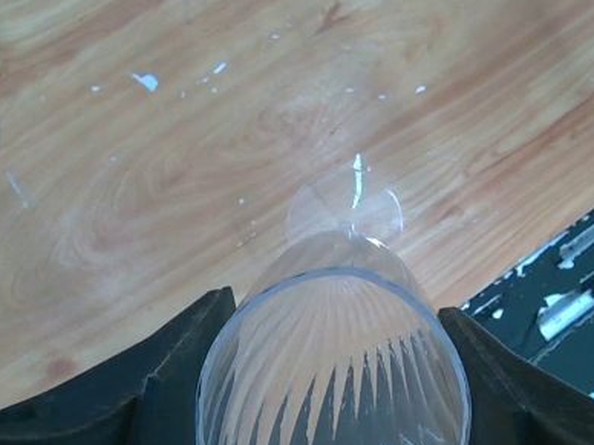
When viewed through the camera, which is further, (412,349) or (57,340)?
(57,340)

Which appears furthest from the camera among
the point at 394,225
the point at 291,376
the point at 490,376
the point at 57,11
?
the point at 394,225

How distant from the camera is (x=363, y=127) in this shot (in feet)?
1.228

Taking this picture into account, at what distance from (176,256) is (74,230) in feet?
0.193

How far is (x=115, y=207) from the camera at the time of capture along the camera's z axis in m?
0.352

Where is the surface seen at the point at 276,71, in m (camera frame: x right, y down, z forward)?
(-0.012, -0.090, 0.362)

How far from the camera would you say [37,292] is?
348 mm

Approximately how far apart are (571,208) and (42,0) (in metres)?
0.356

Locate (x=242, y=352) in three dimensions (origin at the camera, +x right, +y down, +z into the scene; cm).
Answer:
(-1.1, 2.7, 12.3)

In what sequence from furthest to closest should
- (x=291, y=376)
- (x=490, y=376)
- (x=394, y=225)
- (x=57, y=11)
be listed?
(x=394, y=225) > (x=57, y=11) > (x=291, y=376) > (x=490, y=376)

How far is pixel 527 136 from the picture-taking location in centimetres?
39.5

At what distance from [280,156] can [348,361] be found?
9.56 inches

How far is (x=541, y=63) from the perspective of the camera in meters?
0.393

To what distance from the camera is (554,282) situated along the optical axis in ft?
1.341

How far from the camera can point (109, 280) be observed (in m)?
0.354

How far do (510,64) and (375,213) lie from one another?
13.4 centimetres

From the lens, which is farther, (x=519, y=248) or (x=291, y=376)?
(x=519, y=248)

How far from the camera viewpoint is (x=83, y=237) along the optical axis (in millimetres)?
350

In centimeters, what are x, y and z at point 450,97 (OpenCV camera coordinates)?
(10.0, -8.1, 38.3)

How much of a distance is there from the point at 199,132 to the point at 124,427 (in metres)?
0.294

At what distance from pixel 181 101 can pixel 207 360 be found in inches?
10.29

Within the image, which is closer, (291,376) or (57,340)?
(291,376)

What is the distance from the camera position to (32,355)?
0.350 m
